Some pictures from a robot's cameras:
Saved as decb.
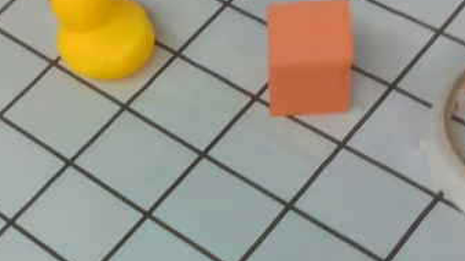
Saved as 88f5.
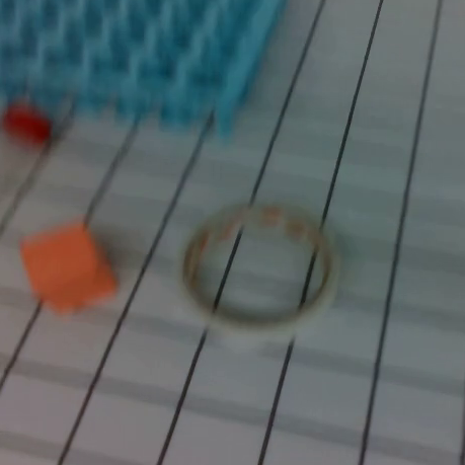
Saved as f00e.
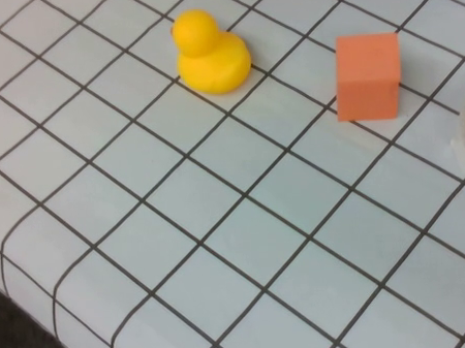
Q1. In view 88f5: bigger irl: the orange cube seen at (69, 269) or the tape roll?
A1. tape roll

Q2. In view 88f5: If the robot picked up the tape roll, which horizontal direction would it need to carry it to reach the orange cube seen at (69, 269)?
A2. left

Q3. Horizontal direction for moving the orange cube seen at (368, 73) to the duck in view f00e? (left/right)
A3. left

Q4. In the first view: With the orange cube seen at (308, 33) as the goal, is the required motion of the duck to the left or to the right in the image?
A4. right

